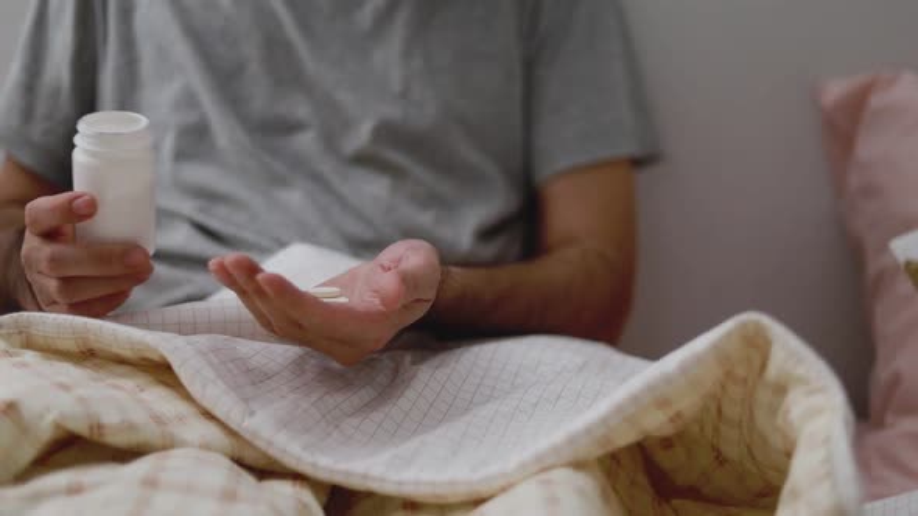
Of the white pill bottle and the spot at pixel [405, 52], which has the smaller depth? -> The white pill bottle
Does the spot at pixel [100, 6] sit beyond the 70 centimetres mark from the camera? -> Yes
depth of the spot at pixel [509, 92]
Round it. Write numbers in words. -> One hundred forty centimetres
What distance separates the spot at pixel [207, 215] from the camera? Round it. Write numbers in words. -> One hundred thirty-four centimetres
